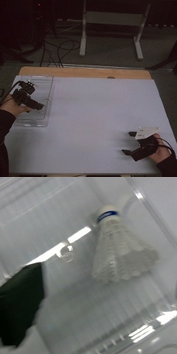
From the point at (26, 192) to the white shuttlecock at (122, 252) it is 14.4 cm.
Between the point at (159, 262) and the point at (106, 285), the distance is 6.7 cm.
The photo places the white shuttlecock at (122, 252) at a depth of 18.6 cm.
Measured from the camera, the point at (155, 342) is 17.3 cm away.
The point at (159, 262) has a depth from the camera of 18.2 cm.
The point at (21, 251) sits 20.1 cm from the camera.
The estimated depth of the point at (106, 285) from the camera is 18.6 cm.
Looking through the camera, the point at (148, 202) is about 19.1 cm away.
